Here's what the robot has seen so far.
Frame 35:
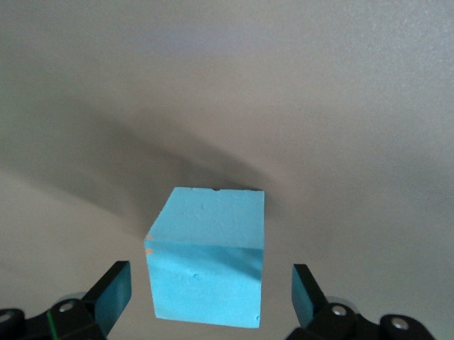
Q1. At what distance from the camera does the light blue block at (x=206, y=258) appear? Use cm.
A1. 13.3

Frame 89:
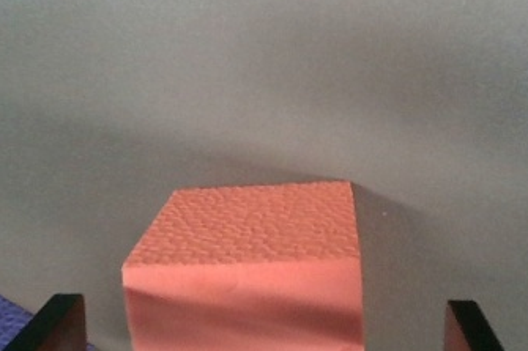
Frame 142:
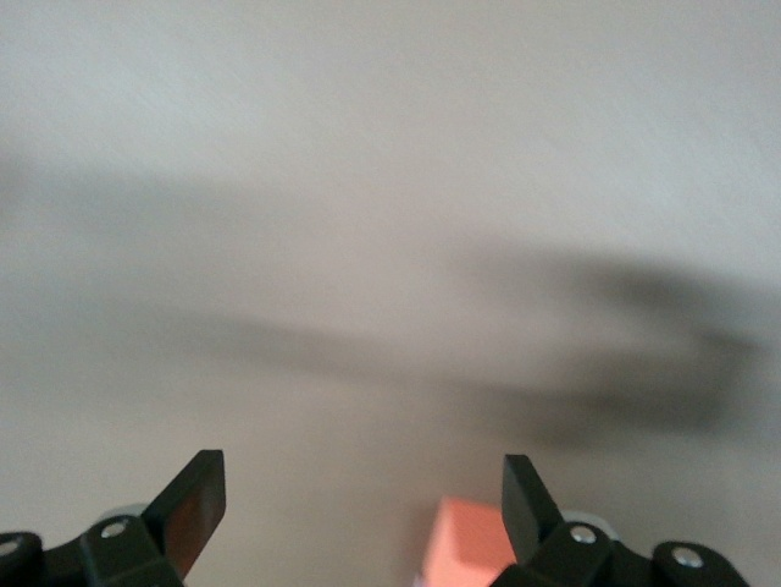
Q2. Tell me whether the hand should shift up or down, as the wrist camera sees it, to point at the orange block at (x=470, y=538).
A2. down

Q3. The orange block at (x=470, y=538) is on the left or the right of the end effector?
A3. right

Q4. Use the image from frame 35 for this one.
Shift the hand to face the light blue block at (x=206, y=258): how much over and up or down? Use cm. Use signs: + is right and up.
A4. 0.0, 2.3

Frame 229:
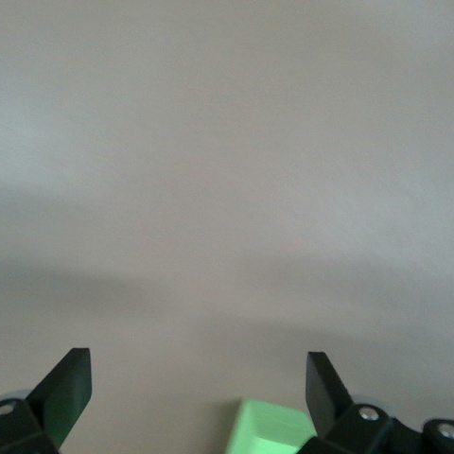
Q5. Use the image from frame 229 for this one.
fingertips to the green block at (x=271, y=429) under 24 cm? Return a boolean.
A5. True

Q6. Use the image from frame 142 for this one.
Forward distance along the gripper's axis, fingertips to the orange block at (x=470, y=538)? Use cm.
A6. 8.4

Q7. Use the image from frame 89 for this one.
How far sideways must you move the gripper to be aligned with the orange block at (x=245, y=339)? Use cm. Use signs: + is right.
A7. -0.4

